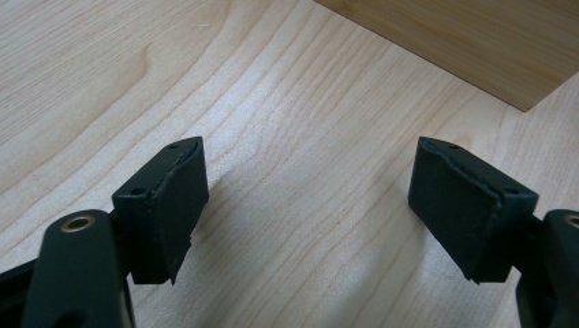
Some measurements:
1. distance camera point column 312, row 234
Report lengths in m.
It's about 0.096 m away.
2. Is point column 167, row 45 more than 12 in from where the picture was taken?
no
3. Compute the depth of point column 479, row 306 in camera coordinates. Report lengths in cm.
Roughly 8.7 cm from the viewpoint.
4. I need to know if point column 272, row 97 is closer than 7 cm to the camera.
no
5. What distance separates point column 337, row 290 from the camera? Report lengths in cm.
Roughly 8.8 cm.
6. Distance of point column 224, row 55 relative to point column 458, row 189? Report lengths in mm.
Somewhere around 105 mm.
